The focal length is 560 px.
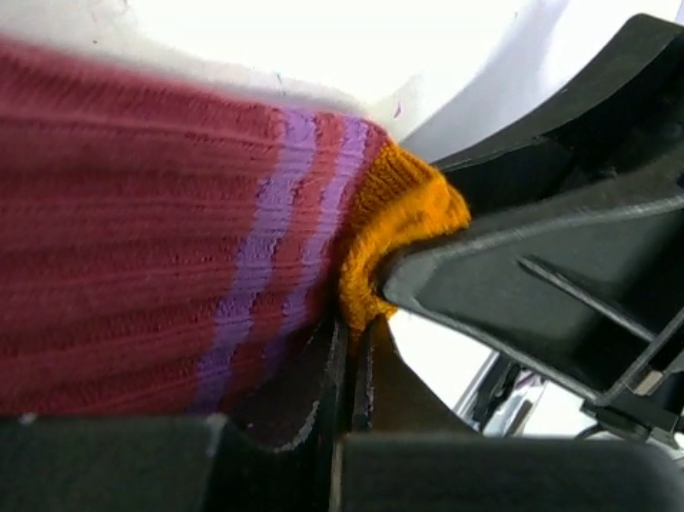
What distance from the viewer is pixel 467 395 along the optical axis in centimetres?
41.9

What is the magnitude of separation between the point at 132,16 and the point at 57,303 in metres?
0.041

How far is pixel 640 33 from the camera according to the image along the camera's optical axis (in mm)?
164

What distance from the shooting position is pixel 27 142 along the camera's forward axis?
70 mm

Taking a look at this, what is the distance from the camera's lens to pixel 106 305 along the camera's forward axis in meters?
0.088

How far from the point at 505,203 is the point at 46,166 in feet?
0.408

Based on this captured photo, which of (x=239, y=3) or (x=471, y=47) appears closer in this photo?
(x=239, y=3)

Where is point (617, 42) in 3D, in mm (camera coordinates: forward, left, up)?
(168, -86, 67)

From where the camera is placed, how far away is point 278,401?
3.41 inches

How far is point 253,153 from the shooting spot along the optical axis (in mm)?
99

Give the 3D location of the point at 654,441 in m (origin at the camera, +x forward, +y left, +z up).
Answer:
(0.424, -0.248, -0.147)

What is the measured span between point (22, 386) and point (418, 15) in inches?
4.53

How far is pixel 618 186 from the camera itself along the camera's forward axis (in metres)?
0.131

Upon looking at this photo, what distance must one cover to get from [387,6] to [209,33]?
51 millimetres

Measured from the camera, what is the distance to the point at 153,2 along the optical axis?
8.0 centimetres

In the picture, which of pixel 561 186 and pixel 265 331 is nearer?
pixel 265 331

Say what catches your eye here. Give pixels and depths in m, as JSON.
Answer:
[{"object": "maroon sock", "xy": [113, 295], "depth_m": 0.089}]
